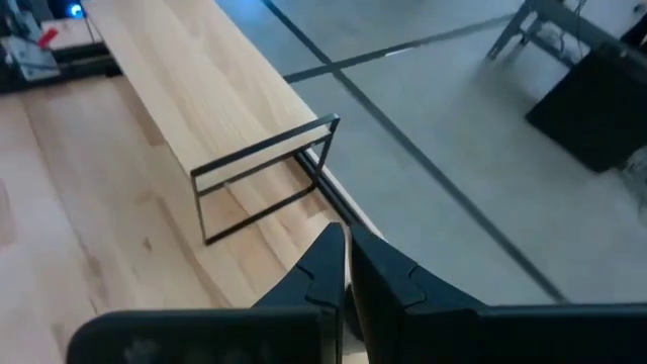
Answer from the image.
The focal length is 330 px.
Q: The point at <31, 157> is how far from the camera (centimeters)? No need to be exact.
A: About 50 centimeters
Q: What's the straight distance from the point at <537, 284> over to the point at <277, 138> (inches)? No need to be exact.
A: About 68 inches
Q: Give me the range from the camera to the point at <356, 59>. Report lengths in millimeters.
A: About 2324 millimeters
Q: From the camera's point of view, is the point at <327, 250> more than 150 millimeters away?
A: Nope
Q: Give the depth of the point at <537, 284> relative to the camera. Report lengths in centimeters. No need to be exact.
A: About 159 centimeters
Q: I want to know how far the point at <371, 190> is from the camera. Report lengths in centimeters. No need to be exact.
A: About 170 centimeters
